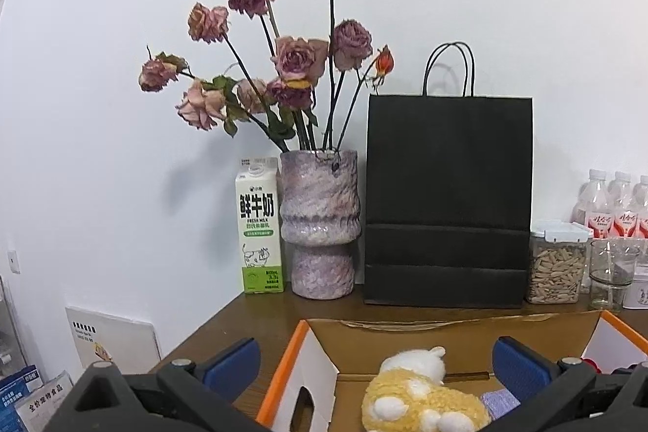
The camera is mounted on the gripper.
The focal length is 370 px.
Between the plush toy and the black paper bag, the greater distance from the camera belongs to the black paper bag.
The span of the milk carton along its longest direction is 23.2 cm.
